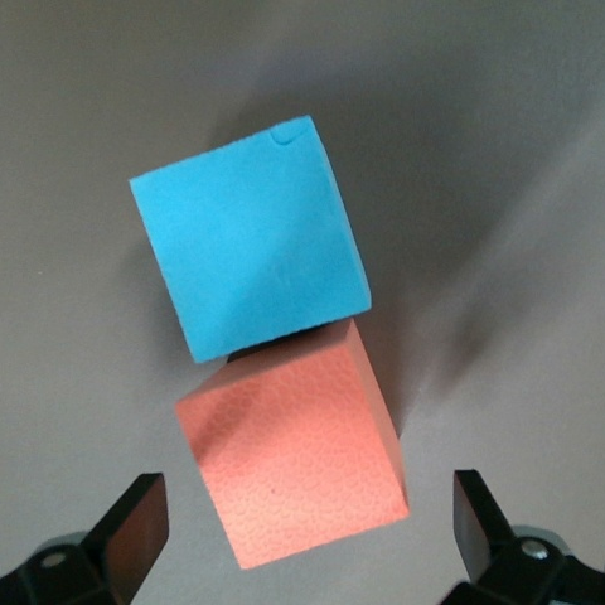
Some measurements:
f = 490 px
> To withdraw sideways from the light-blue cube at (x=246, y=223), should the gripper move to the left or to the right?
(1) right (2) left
1
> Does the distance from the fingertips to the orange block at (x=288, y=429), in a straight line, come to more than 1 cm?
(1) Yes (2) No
1
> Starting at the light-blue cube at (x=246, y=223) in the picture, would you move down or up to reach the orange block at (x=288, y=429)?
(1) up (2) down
2
